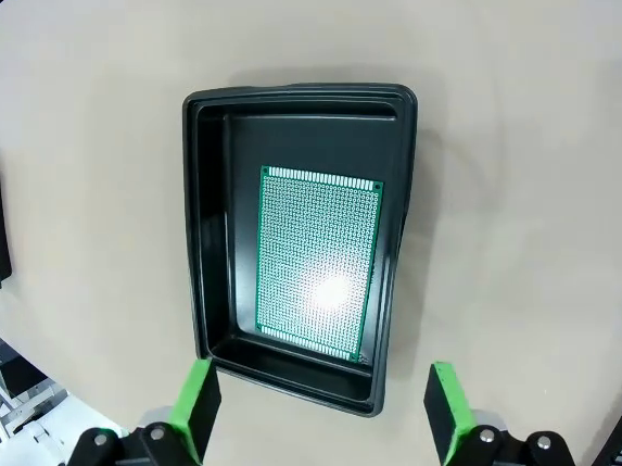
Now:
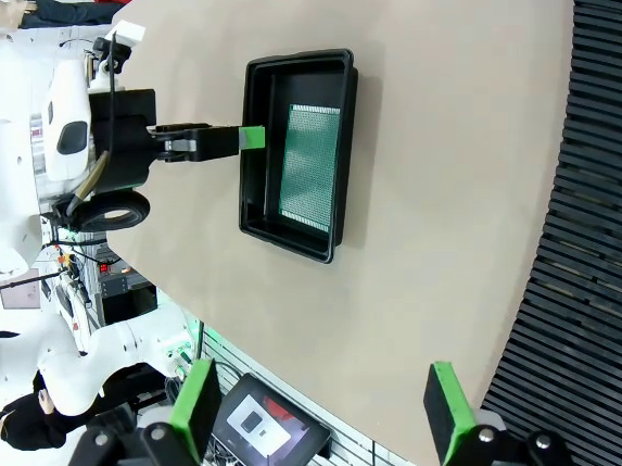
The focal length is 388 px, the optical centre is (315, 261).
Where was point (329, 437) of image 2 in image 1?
out of view
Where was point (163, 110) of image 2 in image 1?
[37, 165]
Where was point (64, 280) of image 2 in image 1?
out of view
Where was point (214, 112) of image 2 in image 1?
[118, 171]
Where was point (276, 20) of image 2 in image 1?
[222, 22]
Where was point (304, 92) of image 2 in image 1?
[289, 148]
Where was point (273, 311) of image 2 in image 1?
[259, 443]
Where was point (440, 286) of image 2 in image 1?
[524, 413]
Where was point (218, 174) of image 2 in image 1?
[138, 265]
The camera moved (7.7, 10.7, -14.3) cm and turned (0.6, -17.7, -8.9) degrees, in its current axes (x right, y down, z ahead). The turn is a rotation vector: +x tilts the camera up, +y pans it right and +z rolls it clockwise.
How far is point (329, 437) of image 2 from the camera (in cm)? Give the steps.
Match in image 1: out of view, so can't triangulate
Estimated depth: about 65.6 cm
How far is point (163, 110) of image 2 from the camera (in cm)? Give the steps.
Match in image 1: (37, 165)
Lens distortion: too large to triangulate
Estimated depth: about 58.0 cm
